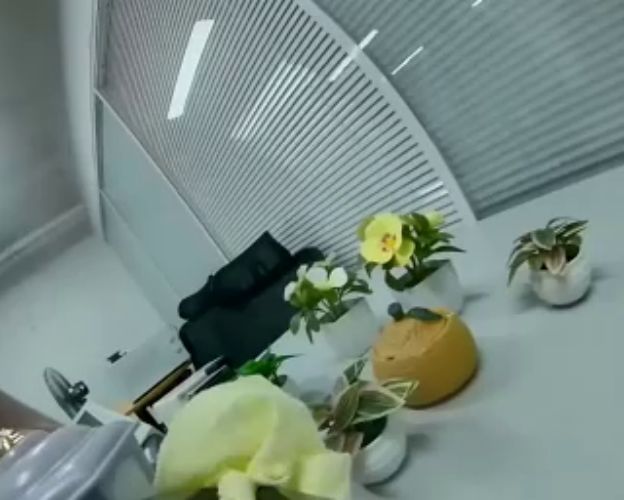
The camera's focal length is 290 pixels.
As seen in the photo, which lies farther from the camera: the surface at (428, 477) or the surface at (394, 94)?
(1) the surface at (394, 94)
(2) the surface at (428, 477)
(1) the surface at (394, 94)
Can you tell me which is farther away, the surface at (2, 348) or the surface at (404, 475)?
(1) the surface at (2, 348)
(2) the surface at (404, 475)
(1) the surface at (2, 348)
Estimate the distance from the camera to the surface at (147, 208).
(1) 323.3 centimeters
(2) 187.4 centimeters
(3) 108.7 centimeters
(4) 557.5 centimeters
(2) 187.4 centimeters
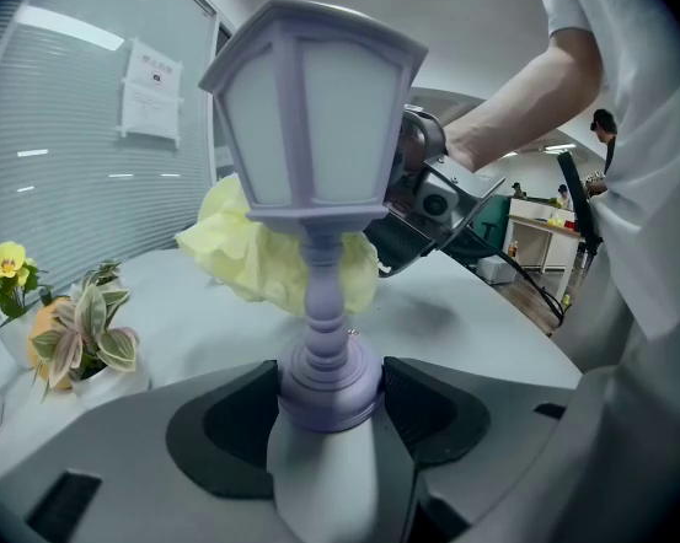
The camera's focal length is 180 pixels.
As seen in the photo, which lies farther from the camera: the surface at (331, 305) or the surface at (494, 272)?
(1) the surface at (494, 272)
(2) the surface at (331, 305)
(1) the surface at (494, 272)
Can you tell me which is farther away, the surface at (403, 248) or the surface at (218, 168)?
(1) the surface at (403, 248)
(2) the surface at (218, 168)
(2) the surface at (218, 168)
Estimate the distance from the camera to the surface at (491, 235).
(1) 95.0 centimeters
(2) 208.1 centimeters
(2) 208.1 centimeters
